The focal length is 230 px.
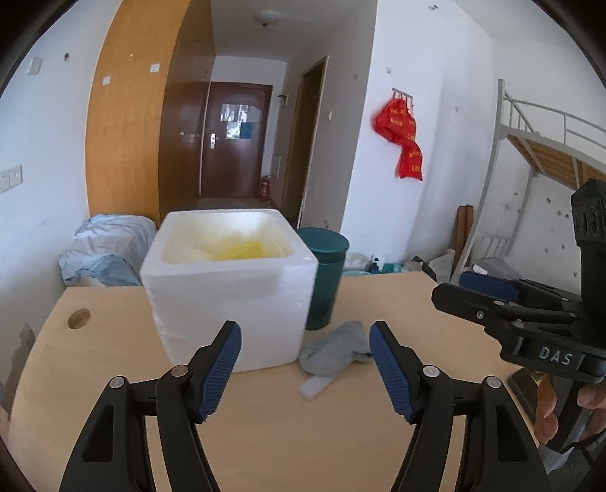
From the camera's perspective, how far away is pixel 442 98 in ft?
4.41

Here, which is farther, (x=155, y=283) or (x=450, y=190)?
(x=450, y=190)

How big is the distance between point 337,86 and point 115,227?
6.527 feet

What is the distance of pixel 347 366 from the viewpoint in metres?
0.32

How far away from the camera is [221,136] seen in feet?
10.68

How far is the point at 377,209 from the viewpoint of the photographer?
1.71 meters

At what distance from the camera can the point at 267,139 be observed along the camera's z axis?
3.53 m

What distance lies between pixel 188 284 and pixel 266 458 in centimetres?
20.1

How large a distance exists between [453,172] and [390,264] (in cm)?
111.2

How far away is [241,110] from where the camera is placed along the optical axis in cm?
313.3

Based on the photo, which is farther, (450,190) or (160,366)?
(450,190)

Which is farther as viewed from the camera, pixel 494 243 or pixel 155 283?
pixel 494 243

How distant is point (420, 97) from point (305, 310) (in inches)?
76.04

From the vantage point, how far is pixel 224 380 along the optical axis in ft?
0.28

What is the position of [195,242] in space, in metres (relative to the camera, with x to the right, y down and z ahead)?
(-0.166, -0.032, 0.326)

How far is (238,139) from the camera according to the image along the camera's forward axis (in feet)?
11.10

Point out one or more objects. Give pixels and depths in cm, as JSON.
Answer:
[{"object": "table", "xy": [265, 435], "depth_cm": 20.8}, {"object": "crumpled grey cloth", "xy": [335, 348], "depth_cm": 30.8}, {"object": "small white foam strip", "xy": [316, 386], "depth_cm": 27.3}, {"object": "white foam box", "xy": [231, 284], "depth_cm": 20.8}, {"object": "dark teal cylindrical can", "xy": [326, 276], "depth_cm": 33.1}]

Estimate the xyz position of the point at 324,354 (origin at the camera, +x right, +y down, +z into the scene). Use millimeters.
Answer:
(27, 124, 302)
